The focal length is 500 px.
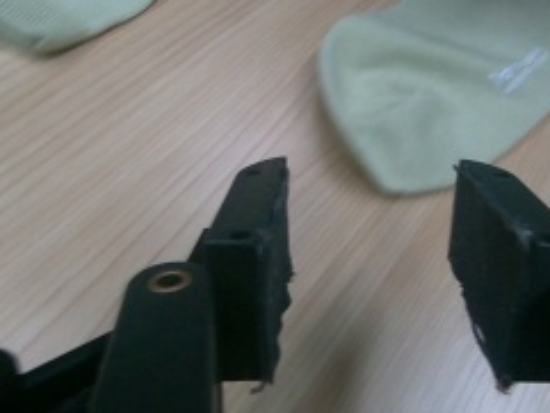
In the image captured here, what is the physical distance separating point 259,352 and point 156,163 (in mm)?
91

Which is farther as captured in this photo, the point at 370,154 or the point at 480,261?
the point at 370,154

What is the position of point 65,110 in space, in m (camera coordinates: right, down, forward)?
(-0.067, -0.031, 0.165)

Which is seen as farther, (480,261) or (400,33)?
(400,33)

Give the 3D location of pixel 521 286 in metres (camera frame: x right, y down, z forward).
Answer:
(0.037, 0.012, 0.071)

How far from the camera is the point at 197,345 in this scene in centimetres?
6.1

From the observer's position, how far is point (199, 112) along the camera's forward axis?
6.58 inches

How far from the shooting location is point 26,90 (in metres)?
0.168

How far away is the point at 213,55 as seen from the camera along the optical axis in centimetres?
18.2

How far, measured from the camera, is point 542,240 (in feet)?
0.229

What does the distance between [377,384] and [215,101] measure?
0.340ft

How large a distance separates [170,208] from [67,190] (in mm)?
30

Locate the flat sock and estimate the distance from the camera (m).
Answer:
(475,60), 0.188 m

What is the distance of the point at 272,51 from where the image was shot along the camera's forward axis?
0.186 metres

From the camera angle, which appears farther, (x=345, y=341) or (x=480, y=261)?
(x=345, y=341)

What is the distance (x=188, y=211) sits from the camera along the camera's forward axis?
0.147m

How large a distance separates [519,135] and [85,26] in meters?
0.162

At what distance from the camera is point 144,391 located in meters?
0.055
